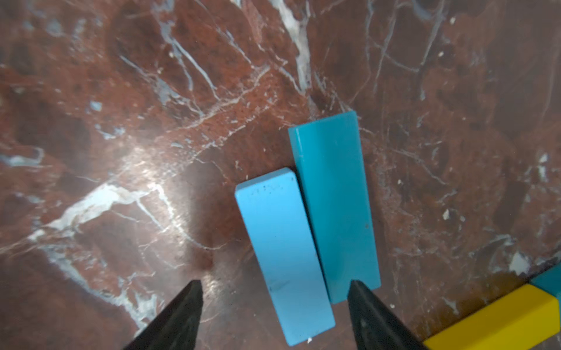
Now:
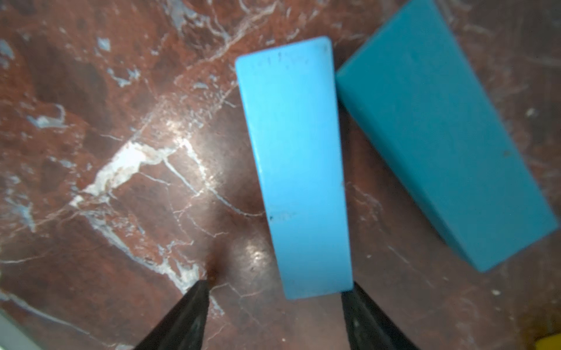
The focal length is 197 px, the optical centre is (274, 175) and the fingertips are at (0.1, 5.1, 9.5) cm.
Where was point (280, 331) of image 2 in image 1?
out of view
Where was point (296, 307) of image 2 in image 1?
[245, 328]
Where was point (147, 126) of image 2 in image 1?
[125, 172]
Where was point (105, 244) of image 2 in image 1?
[60, 277]
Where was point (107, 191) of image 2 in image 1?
[73, 226]
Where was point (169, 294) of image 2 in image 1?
[122, 326]
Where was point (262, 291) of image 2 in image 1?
[215, 317]
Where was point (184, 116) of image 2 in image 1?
[159, 166]
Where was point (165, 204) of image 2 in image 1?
[132, 239]
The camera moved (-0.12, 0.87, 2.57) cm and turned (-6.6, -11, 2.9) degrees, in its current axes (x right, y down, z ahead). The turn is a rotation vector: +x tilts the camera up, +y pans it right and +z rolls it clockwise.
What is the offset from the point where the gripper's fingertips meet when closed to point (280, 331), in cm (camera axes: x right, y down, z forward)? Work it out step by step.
Match in image 1: out of view, so can't triangulate
Depth by eye ≈ 10.8 cm
Right of the camera ≈ 0.3 cm
Down from the camera ≈ 8.0 cm
Offset = (right, down, depth) − fingertips = (0.3, 8.0, 10.8) − (0.1, 5.1, 9.5) = (0.2, 2.9, 1.3) cm
Would the fingertips close on that exact spot? no
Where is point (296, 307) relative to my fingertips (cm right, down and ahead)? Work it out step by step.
Match in image 1: (245, 328)
Lens distortion: small, but non-square pixels can throw off triangulation
Depth by eye ≈ 10.2 cm
Right of the camera ≈ 1.1 cm
Down from the camera ≈ 6.4 cm
Offset = (right, down, depth) − fingertips = (1.1, 6.4, 10.2) − (0.1, 5.1, 9.5) = (1.0, 1.3, 0.7) cm
Would the fingertips close on that exact spot? maybe
